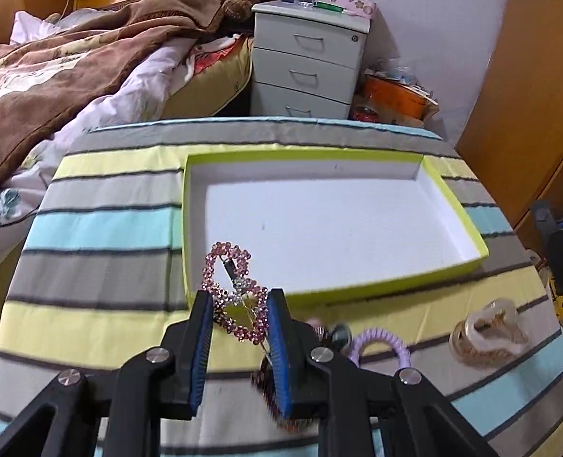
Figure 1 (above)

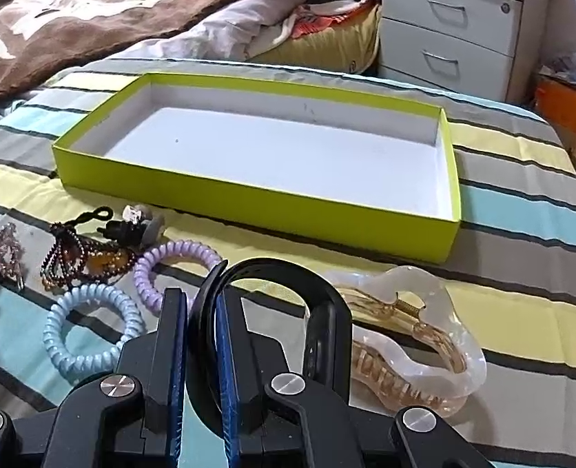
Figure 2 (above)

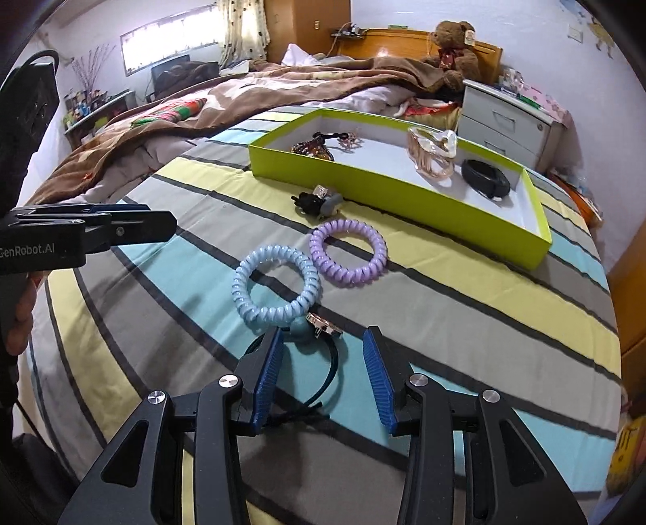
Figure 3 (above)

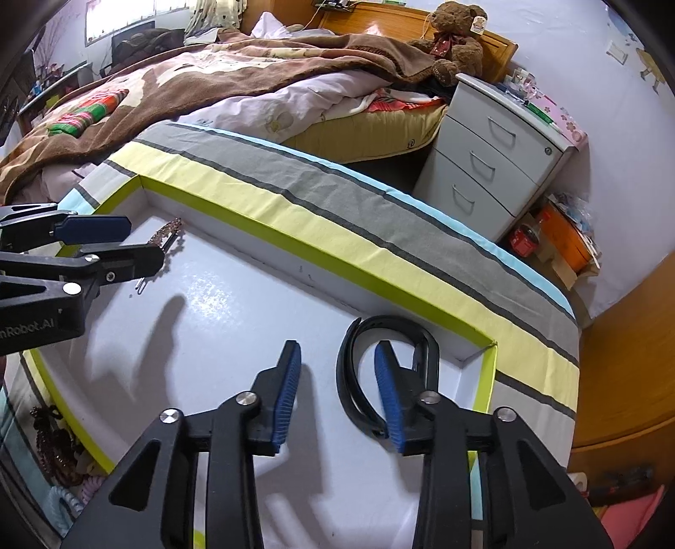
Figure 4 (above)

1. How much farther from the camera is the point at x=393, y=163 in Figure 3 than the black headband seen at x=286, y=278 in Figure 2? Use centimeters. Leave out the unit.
10.2
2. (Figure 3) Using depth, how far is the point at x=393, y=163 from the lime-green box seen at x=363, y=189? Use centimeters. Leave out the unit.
8.8
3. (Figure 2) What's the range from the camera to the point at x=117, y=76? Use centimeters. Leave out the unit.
45.7
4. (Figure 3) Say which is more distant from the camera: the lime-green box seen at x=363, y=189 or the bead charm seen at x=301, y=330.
lime-green box
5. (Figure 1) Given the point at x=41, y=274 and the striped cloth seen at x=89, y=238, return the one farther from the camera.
striped cloth seen at x=89, y=238
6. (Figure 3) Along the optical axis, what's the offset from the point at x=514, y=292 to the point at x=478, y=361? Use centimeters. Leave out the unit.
-2.6
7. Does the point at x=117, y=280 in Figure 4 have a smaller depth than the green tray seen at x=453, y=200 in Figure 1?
yes
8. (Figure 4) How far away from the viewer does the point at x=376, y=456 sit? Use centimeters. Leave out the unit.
11.2
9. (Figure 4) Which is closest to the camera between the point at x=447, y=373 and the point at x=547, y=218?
point at x=447, y=373
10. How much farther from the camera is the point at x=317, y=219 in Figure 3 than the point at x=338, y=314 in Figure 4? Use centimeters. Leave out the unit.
3.6
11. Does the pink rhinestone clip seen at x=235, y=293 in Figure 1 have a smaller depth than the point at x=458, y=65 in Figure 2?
yes
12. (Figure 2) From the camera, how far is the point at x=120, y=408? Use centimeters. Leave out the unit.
6.8
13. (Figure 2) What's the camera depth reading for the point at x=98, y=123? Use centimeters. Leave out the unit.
31.6
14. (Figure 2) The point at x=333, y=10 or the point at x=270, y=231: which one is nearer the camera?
point at x=270, y=231
